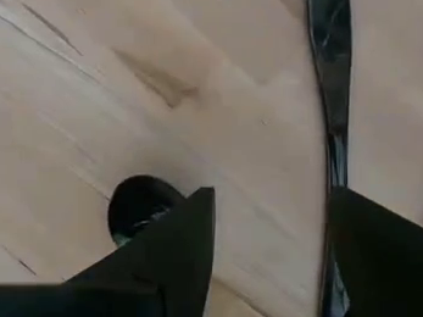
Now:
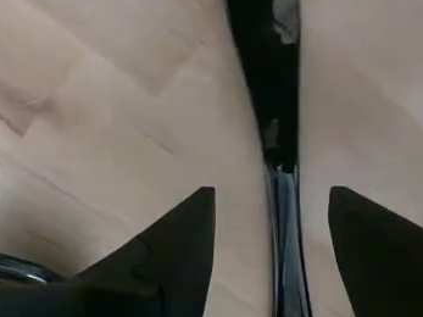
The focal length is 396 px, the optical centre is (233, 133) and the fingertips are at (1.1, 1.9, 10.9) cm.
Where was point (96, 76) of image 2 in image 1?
[226, 74]
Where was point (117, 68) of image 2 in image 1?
[240, 70]
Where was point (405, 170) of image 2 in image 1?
[411, 148]
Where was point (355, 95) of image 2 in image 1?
[381, 95]
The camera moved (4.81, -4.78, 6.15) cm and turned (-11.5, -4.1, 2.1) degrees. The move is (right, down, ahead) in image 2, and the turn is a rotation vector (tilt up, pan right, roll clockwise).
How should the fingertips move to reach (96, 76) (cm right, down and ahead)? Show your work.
Match in image 1: (226, 74)
Lens distortion: small
Corrected for the turn = (226, 74) rotated by (11.5, 4.1, -2.1) degrees = (251, -11)
Shift in x = 251 − 96 = 155 px
Pixels from centre = 251 − 233 = 18 px
Depth = (focal length × move right − pixels from centre × move ahead) ÷ shift = (396 × 4.81 − 18 × 6.15) ÷ 155 = (1904.76 − 110.7) ÷ 155 = 1794.06 ÷ 155 = 11.6 cm
Right of the camera = (x − centre x) × depth ÷ focal length = (96 − 233) × 11.6 ÷ 396 = -4.0 cm
Down from the camera = (y − centre y) × depth ÷ focal length = (76 − 133) × 11.6 ÷ 396 = -1.7 cm
Offset = (right, down, depth) − fingertips = (-4.0, -1.7, 11.6) − (1.1, 1.9, 10.9) = (-5.1, -3.6, 0.7) cm
Would the fingertips close on that exact spot? no
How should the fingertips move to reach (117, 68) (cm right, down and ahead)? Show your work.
Match in image 1: (240, 70)
Lens distortion: small
Corrected for the turn = (240, 70) rotated by (11.5, 4.1, -2.1) degrees = (266, -17)
Shift in x = 266 − 117 = 149 px
Pixels from centre = 266 − 233 = 33 px
Depth = (focal length × move right − pixels from centre × move ahead) ÷ shift = (396 × 4.81 − 33 × 6.15) ÷ 149 = (1904.76 − 202.95) ÷ 149 = 1701.81 ÷ 149 = 11.4 cm
Right of the camera = (x − centre x) × depth ÷ focal length = (117 − 233) × 11.4 ÷ 396 = -3.3 cm
Down from the camera = (y − centre y) × depth ÷ focal length = (68 − 133) × 11.4 ÷ 396 = -1.9 cm
Offset = (right, down, depth) − fingertips = (-3.3, -1.9, 11.4) − (1.1, 1.9, 10.9) = (-4.4, -3.8, 0.5) cm
Would the fingertips close on that exact spot? no
